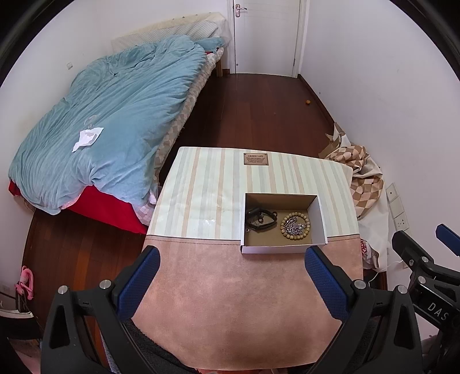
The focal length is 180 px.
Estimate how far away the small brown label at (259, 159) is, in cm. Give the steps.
Real span ≈ 7.5 cm
Edges: (243, 159), (268, 159)
Span in the image = 268 - 243 = 25 px
Distance = focal length · real span / span in the image = 180 · 7.5 / 25 = 54.0 cm
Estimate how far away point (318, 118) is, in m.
1.407
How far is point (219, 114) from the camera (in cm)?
141.9
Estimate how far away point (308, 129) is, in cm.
131.3
